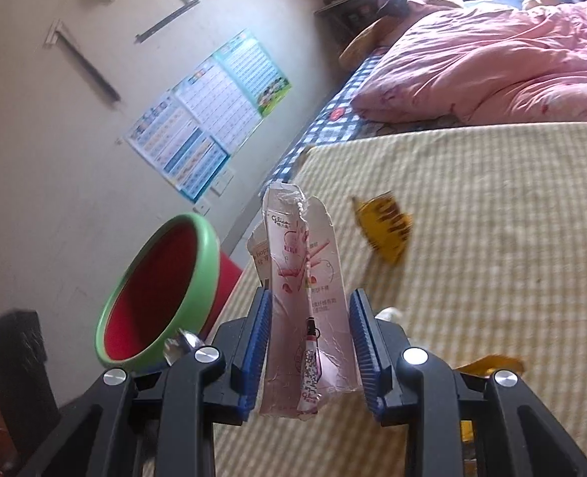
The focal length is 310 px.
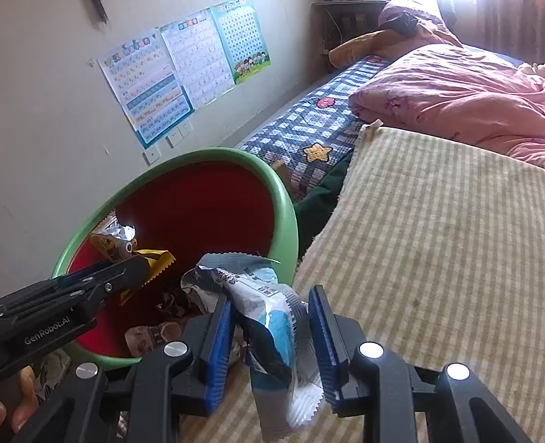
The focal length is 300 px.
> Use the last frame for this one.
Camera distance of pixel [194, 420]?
Estimated at 17.5 centimeters.
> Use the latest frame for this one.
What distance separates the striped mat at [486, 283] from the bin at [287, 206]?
About 17.7 centimeters, straight-line.
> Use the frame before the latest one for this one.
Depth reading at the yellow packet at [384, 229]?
Looks like 24.5 centimeters.
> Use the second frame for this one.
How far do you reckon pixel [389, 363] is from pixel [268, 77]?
Roughly 229.8 centimeters.
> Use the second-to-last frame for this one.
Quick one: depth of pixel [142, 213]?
155.2 centimeters.
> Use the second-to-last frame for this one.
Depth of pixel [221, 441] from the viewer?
About 23.2 centimeters.
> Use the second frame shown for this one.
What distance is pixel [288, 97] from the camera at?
Roughly 230.3 centimeters.
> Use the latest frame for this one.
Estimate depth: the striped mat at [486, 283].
18.9 centimeters from the camera.
